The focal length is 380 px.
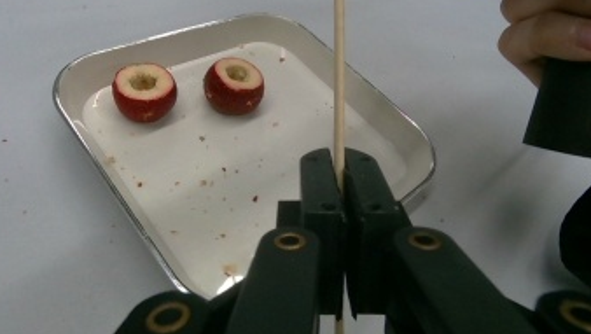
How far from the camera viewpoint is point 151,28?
0.771ft

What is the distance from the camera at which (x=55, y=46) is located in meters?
0.21

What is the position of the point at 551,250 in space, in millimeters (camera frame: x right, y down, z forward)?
(139, 45, 205)

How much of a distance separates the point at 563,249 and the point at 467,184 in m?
0.06

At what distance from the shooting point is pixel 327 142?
21.0 cm

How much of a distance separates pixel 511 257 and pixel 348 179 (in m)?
0.16

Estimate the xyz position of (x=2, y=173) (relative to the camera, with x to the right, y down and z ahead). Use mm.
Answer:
(-123, 3, 157)

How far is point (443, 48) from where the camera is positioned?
31.0 centimetres

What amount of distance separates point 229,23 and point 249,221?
128 mm

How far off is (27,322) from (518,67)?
198mm

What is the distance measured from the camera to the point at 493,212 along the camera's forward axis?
0.694 feet

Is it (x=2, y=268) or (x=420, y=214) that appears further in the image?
(x=420, y=214)

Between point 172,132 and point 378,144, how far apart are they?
11.3 cm

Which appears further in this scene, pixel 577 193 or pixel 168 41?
pixel 577 193

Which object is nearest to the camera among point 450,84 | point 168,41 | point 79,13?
point 168,41

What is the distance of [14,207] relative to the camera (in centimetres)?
15.0

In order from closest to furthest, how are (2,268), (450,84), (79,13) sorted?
(2,268)
(79,13)
(450,84)

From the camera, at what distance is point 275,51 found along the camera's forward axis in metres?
0.25

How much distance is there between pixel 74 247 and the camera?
14.6 centimetres

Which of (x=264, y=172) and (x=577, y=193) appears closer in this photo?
(x=264, y=172)

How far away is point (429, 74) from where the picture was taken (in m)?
0.28

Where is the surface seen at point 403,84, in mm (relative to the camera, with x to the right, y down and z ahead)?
(76, -58, 265)

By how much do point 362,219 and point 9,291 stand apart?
133mm
